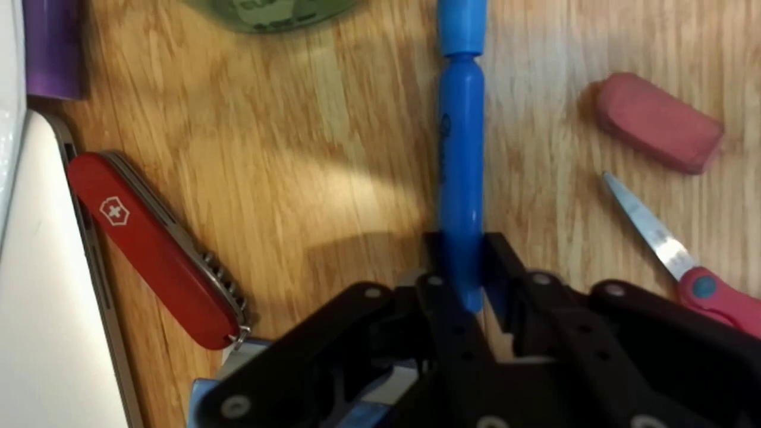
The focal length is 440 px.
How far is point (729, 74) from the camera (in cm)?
17.5
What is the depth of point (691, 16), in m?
0.172
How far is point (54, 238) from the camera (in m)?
0.165
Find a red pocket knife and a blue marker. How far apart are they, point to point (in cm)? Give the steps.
Red pocket knife: pixel (154, 250), depth: about 16.4 cm
Blue marker: pixel (461, 143), depth: about 16.2 cm
Difference across the image: about 12.2 cm
Depth difference = 16.4 - 16.2 = 0.2 cm
Total distance = sqrt(difference across the image^2 + depth difference^2) = sqrt(12.2^2 + 0.2^2) = 12.2 cm
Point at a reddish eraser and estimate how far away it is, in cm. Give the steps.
Position in the image: (660, 122)
Edge pixels: (598, 91), (712, 155)
Apparent size = sqrt((712 - 598)^2 + (155 - 91)^2) = 131 px
Real size: about 5.1 cm
Distance = focal length * real size / apparent size = 440 * 5.1 / 131 = 17.1 cm
